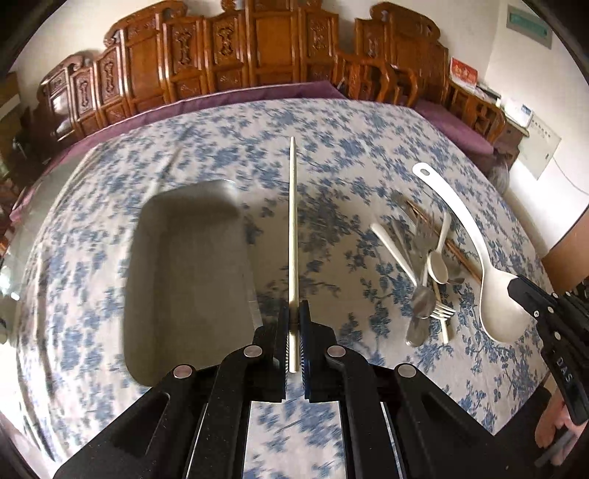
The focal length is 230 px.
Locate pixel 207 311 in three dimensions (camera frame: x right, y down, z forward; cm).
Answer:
(-8.6, 6.0, 20.7)

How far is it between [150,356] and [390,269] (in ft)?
0.881

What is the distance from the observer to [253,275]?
232mm

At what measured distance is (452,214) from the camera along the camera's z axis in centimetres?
29.9

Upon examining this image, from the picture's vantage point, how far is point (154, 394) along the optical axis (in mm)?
49

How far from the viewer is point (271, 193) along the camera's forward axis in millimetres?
300

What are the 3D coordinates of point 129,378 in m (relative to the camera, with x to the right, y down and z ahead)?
(-0.170, 0.132, 0.158)

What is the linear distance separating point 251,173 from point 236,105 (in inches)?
12.93

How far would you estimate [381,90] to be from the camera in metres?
0.599

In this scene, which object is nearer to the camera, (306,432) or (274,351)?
(274,351)

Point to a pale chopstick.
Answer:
(292, 221)

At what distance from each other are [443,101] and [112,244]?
5.777 ft

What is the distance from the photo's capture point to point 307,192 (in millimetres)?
303

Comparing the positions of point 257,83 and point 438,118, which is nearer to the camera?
point 438,118

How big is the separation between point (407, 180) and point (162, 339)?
408 millimetres

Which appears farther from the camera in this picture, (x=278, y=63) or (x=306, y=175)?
(x=278, y=63)

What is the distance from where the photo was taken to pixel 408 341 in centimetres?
19.4

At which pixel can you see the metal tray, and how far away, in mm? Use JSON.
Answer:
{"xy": [191, 273], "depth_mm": 228}

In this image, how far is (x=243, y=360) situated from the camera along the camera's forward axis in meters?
0.071
